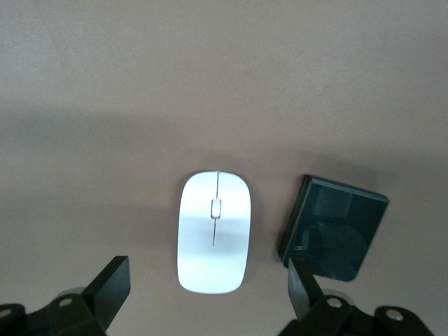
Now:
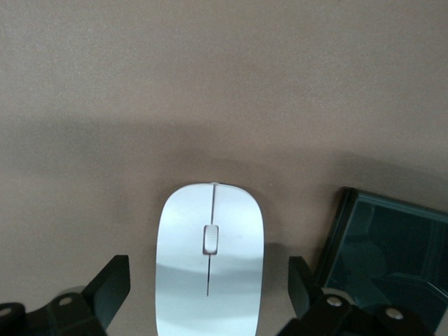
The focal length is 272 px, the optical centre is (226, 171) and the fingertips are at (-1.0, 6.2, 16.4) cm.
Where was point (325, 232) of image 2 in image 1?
[291, 205]
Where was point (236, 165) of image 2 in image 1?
[232, 159]
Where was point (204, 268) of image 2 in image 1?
[211, 227]
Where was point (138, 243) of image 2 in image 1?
[162, 213]
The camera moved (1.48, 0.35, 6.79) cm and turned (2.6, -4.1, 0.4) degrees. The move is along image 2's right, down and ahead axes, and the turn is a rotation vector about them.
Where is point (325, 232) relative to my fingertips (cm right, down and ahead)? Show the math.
Match in image 1: (291, 205)
Lens distortion: small
Corrected for the turn = (291, 205) rotated by (-2.6, 4.1, -0.4) degrees = (313, 218)
Disparity in y = 218 − 232 = -14 px
Pixels from centre = 218 − 171 = 47 px
Depth = (focal length × move down − pixels from centre × move ahead) ÷ disparity = (272 × 0.35 − 47 × 6.79) ÷ (-14) = (95.2 − 319.13) ÷ (-14) = -223.93 ÷ (-14) = 16.0 cm
Right of the camera = (x − centre x) × depth ÷ focal length = (325 − 226) × 16.0 ÷ 272 = 5.8 cm
Down from the camera = (y − centre y) × depth ÷ focal length = (232 − 171) × 16.0 ÷ 272 = 3.6 cm
Offset = (right, down, depth) − fingertips = (5.8, 3.6, 16.0) − (-1.0, 6.2, 16.4) = (6.8, -2.6, -0.4) cm
Between the fingers? no
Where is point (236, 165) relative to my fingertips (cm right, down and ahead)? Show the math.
Match in image 1: (232, 159)
Lens distortion: small
Corrected for the turn = (232, 159) rotated by (-2.6, 4.1, -0.4) degrees = (251, 171)
Disparity in x = 251 − 236 = 15 px
Pixels from centre = 251 − 226 = 25 px
Depth = (focal length × move right − pixels from centre × move ahead) ÷ disparity = (272 × 1.48 − 25 × 6.79) ÷ 15 = (402.56 − 169.75) ÷ 15 = 232.81 ÷ 15 = 15.5 cm
Right of the camera = (x − centre x) × depth ÷ focal length = (236 − 226) × 15.5 ÷ 272 = 0.6 cm
Down from the camera = (y − centre y) × depth ÷ focal length = (165 − 171) × 15.5 ÷ 272 = -0.3 cm
Offset = (right, down, depth) − fingertips = (0.6, -0.3, 15.5) − (-1.0, 6.2, 16.4) = (1.6, -6.5, -0.9) cm
Between the fingers? no
